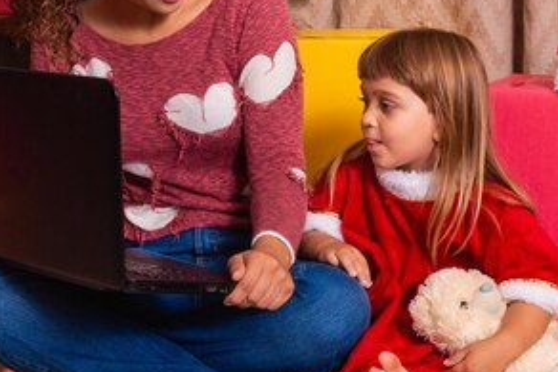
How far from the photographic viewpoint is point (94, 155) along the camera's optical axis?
4.67 feet

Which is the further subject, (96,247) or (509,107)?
(509,107)

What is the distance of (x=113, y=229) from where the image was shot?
4.67ft

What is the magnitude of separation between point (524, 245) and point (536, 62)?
2.44 ft

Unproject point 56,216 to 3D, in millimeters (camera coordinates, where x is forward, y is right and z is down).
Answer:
(1496, -261, 35)

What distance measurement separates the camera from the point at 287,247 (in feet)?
5.09

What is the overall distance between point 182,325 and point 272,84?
1.10 ft

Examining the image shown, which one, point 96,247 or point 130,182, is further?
point 130,182

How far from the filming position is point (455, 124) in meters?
1.65

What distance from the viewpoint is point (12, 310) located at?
1617 mm

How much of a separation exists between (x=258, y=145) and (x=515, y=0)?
3.20 feet

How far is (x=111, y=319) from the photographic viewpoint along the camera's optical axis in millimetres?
1651

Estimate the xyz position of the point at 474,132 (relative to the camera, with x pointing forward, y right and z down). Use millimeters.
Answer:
(1649, 258, -70)

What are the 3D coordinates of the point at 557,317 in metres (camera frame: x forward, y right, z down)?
(1.67, 0.37, 0.18)

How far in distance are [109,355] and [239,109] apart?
0.35 metres

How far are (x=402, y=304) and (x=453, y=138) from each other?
0.23m

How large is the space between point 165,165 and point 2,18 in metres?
0.68

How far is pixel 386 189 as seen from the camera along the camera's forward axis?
1.71m

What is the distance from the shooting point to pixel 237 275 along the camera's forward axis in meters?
1.46

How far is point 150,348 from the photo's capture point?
1628mm
